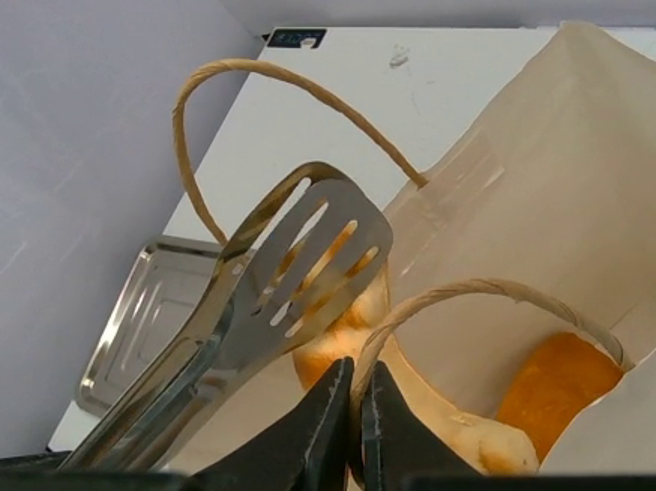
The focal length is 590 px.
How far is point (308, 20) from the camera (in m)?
0.851
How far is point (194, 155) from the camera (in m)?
0.899
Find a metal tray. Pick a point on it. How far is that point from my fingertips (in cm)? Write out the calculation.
Where the fingertips would meet: at (358, 374), depth ~ 14.9 cm
Metal tray: at (170, 274), depth ~ 80.7 cm
Forward = object depth - fingertip depth = 80.7 - 14.9 = 65.8 cm
Right of the fingertips ~ -28.7 cm
Down from the fingertips ~ -6.5 cm
Distance = sqrt(forward**2 + right**2 + down**2) = sqrt(65.8**2 + (-28.7)**2 + (-6.5)**2) = 72.1 cm
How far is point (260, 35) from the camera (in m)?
0.936
